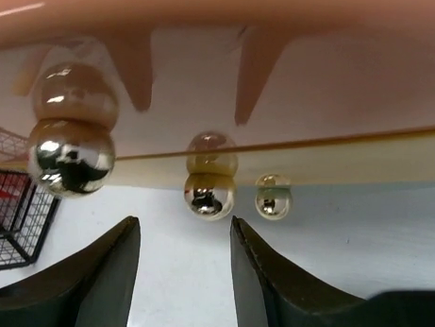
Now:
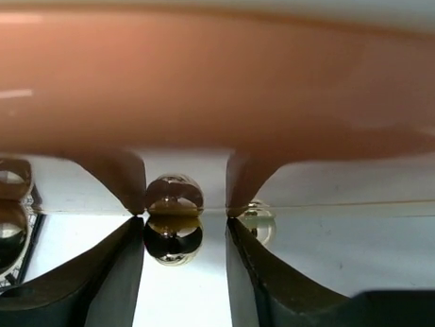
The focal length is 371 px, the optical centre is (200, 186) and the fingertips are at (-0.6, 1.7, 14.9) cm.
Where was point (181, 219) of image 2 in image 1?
[217, 177]
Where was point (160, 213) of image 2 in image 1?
[199, 170]
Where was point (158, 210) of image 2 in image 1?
[198, 167]
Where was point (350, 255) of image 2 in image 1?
[357, 232]
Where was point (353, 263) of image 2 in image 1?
[359, 238]
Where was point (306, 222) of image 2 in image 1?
[318, 201]
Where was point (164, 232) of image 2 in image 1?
[201, 189]
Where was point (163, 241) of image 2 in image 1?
[200, 196]
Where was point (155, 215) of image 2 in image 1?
[194, 173]
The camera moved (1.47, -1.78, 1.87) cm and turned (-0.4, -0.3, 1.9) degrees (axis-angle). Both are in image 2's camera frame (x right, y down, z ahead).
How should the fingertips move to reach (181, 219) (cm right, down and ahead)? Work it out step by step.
In image 1: (217, 177)
Lens distortion: small
Corrected for the turn = (217, 177) rotated by (0.4, 0.3, -1.9) degrees = (219, 174)
Disparity in y = 174 - 219 = -45 px
Pixels from centre = 174 - 186 = -12 px
Depth = (focal length * move down - pixels from centre * move ahead) / disparity = (371 * (-1.78) - (-12) * 1.87) / (-45) = (-660.38 - (-22.44)) / (-45) = -637.94 / (-45) = 14.2 cm
Right of the camera = (x - centre x) * depth / focal length = (181 - 200) * 14.2 / 371 = -0.7 cm
Down from the camera = (y - centre y) * depth / focal length = (219 - 186) * 14.2 / 371 = 1.3 cm
Offset = (right, down, depth) - fingertips = (-0.7, 1.3, 14.2) - (-0.6, 1.7, 14.9) = (-0.1, -0.4, -0.7) cm
Would the fingertips close on that exact spot? yes
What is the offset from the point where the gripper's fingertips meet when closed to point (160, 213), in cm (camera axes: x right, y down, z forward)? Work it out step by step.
In image 1: (199, 170)
Lens distortion: small
Corrected for the turn = (199, 170) rotated by (0.4, 0.3, -1.9) degrees = (200, 167)
Disparity in y = 167 - 213 = -46 px
Pixels from centre = 167 - 186 = -19 px
Depth = (focal length * move down - pixels from centre * move ahead) / disparity = (371 * (-1.78) - (-19) * 1.87) / (-46) = (-660.38 - (-35.53)) / (-46) = -624.85 / (-46) = 13.6 cm
Right of the camera = (x - centre x) * depth / focal length = (160 - 200) * 13.6 / 371 = -1.5 cm
Down from the camera = (y - centre y) * depth / focal length = (213 - 186) * 13.6 / 371 = 1.0 cm
Offset = (right, down, depth) - fingertips = (-1.5, 1.0, 13.6) - (-0.6, 1.7, 14.9) = (-0.9, -0.7, -1.3) cm
Would the fingertips close on that exact spot? maybe
